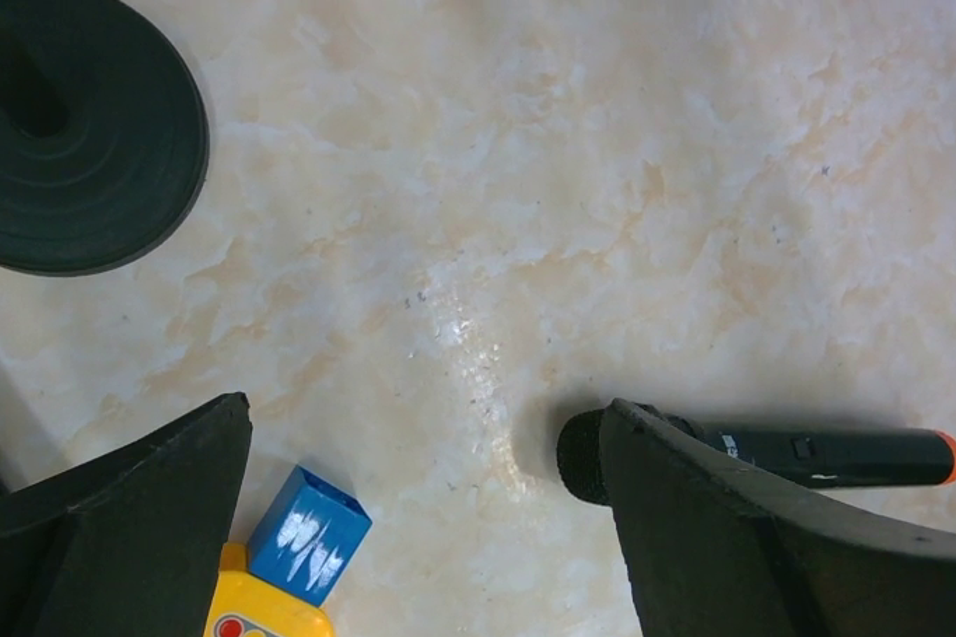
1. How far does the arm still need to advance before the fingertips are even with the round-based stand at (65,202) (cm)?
About 9.5 centimeters
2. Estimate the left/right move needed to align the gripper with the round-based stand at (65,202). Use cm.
12.8 centimeters to the left
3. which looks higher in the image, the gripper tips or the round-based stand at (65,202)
The round-based stand at (65,202)
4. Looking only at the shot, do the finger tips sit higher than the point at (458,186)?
No
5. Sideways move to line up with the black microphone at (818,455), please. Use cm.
19.6 centimeters to the right
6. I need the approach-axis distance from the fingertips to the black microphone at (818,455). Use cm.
About 6.4 centimeters
